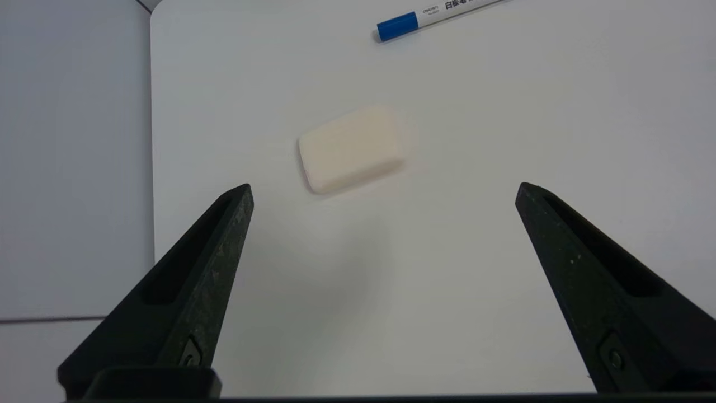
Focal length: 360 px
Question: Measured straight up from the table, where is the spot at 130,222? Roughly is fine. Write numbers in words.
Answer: two centimetres

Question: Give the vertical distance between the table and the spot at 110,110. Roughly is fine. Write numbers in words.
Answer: five centimetres

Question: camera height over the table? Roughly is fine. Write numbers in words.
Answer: thirty centimetres

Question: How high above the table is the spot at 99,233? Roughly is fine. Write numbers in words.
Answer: five centimetres

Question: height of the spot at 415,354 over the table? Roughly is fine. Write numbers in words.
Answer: zero centimetres

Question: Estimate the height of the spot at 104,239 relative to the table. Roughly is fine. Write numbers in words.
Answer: five centimetres

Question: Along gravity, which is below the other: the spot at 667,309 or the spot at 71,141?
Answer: the spot at 71,141

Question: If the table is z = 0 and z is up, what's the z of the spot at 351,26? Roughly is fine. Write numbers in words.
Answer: zero centimetres

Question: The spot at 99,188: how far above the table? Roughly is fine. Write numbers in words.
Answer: six centimetres

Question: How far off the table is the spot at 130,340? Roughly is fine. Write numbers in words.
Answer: twenty-four centimetres

